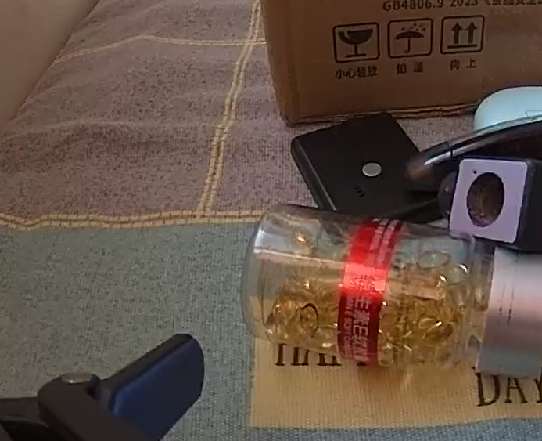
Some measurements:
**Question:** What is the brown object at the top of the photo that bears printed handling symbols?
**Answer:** A cardboard box

**Question:** how far behind the spot at x=519, y=327, depth-wise, is the spot at pixel x=480, y=6, in cm?
**Answer:** Roughly 8.2 cm farther from the camera.

**Question:** Less than 30 cm between the lens and the spot at x=145, y=258? Return a boolean.
**Answer:** True

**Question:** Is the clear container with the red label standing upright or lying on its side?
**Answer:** Lying on its side

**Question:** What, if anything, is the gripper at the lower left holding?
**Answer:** Nothing

